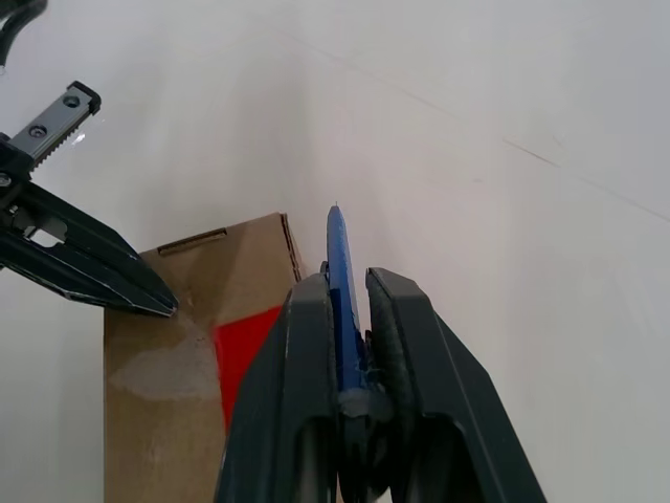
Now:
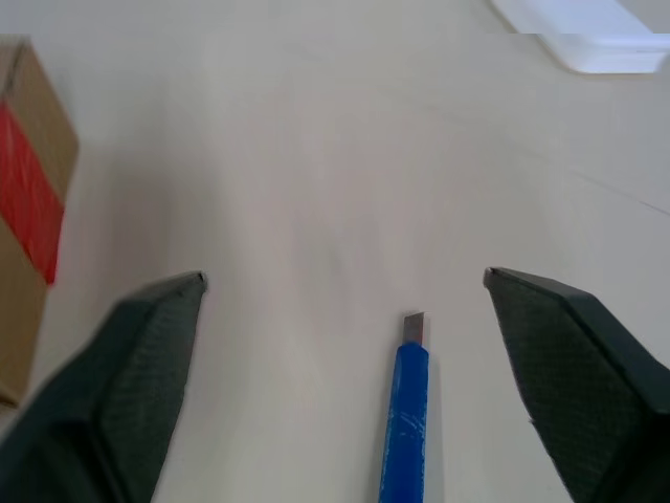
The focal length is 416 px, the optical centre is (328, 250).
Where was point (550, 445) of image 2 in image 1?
on the gripper
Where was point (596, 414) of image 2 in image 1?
on the gripper
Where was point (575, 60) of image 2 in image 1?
out of view
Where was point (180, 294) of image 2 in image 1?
on the gripper
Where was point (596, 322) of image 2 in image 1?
on the gripper
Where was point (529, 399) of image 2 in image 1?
on the gripper
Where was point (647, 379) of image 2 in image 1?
on the gripper
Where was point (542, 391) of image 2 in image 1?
on the gripper
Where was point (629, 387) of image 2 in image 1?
on the gripper
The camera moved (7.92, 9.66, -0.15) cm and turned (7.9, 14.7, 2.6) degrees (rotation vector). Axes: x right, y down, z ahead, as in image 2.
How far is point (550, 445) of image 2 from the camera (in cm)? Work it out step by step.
Match in image 1: it moves with the camera, so can't triangulate
Estimated depth: about 7.7 cm
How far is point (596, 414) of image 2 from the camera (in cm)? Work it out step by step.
Match in image 1: it moves with the camera, so can't triangulate
Estimated depth: about 6.4 cm
